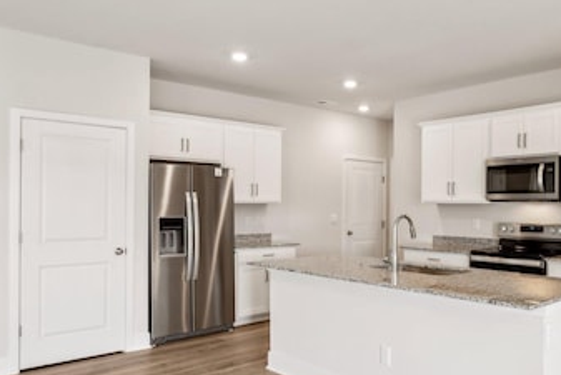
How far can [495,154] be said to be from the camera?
4.78 meters

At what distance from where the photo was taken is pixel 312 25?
3869 millimetres

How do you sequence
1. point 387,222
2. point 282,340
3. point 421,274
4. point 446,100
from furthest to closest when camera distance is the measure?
point 387,222 > point 446,100 > point 282,340 > point 421,274

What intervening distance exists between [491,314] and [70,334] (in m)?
3.44

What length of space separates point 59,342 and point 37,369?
24cm

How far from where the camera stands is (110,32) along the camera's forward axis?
4231 millimetres

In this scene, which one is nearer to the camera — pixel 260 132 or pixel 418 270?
pixel 418 270

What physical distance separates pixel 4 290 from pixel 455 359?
133 inches

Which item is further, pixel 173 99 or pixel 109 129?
pixel 173 99

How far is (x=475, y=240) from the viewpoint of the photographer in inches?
209

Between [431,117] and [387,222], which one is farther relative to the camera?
[387,222]

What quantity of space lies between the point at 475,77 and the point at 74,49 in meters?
3.59

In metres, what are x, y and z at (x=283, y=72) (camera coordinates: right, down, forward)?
(0.06, -1.10, 5.19)

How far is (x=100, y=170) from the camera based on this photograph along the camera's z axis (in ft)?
15.3

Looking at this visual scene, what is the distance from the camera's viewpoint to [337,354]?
347 centimetres

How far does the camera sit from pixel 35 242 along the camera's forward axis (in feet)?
14.4

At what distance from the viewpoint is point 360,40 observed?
4132mm

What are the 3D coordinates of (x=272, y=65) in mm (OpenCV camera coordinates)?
(-53, -1112, 4963)

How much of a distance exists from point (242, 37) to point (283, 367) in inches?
99.9

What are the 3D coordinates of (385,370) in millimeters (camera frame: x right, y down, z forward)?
(641, 1114, 3092)

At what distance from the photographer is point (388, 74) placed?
5.07 metres

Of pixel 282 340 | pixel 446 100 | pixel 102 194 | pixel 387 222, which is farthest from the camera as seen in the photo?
pixel 387 222

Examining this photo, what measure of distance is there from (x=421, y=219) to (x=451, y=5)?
3.07m
